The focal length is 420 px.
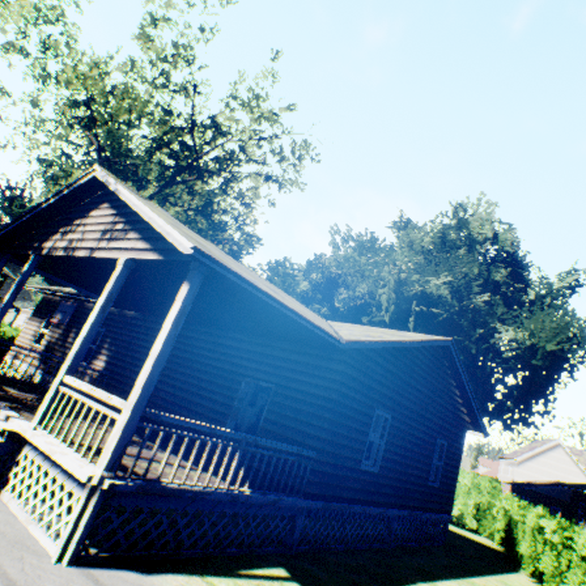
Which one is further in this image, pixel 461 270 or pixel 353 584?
pixel 461 270

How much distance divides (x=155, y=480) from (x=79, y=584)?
4.95 feet

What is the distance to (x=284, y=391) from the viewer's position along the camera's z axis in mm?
11467

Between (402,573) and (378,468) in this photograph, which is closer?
(402,573)

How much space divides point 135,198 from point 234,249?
54.9 metres

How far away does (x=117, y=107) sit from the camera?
24.1 meters

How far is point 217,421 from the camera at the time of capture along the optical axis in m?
12.5

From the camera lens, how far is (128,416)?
6.62m

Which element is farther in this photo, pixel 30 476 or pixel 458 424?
pixel 458 424

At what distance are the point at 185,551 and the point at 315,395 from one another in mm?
4314

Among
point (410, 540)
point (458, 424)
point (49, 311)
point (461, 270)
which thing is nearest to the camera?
point (410, 540)

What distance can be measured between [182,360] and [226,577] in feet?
26.5

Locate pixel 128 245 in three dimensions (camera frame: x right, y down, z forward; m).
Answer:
(-3.40, -1.04, 9.17)

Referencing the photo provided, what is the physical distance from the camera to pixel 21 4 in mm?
21488

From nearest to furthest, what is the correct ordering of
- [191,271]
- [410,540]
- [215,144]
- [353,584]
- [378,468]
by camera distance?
[191,271] → [353,584] → [378,468] → [410,540] → [215,144]

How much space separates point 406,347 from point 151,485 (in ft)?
27.9

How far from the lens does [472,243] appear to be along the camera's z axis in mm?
40216

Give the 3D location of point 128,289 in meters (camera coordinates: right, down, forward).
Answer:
(-4.72, -0.14, 12.83)

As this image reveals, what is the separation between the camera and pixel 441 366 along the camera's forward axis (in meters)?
15.3

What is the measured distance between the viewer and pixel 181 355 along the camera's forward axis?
14819 mm

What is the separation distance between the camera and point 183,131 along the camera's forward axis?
2627 cm

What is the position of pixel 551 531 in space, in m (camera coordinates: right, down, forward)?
(8.65, 7.93, 13.77)

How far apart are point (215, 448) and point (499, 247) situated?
3463 centimetres
